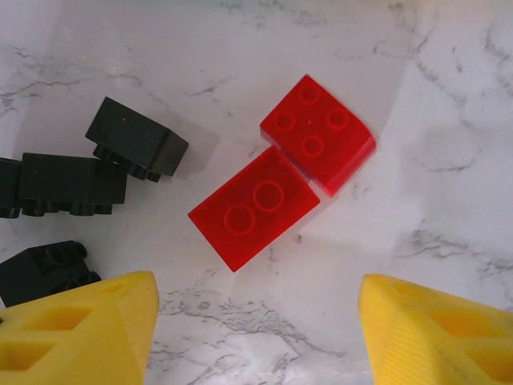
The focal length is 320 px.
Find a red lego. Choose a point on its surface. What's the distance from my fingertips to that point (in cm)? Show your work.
Where the fingertips would meet: pixel (258, 289), depth ≈ 9.5 cm
Red lego: pixel (268, 196), depth ≈ 13.3 cm
Ahead = object depth − fingertip depth = 13.3 − 9.5 = 3.8 cm
Right of the fingertips ≈ 0.4 cm
Down from the fingertips ≈ -2.7 cm
Distance = √(ahead² + right² + down²) = √(3.8² + 0.4² + (-2.7)²) = 4.7 cm
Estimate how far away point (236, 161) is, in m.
0.157
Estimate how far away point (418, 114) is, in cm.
15.5
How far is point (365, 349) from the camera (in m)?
0.152
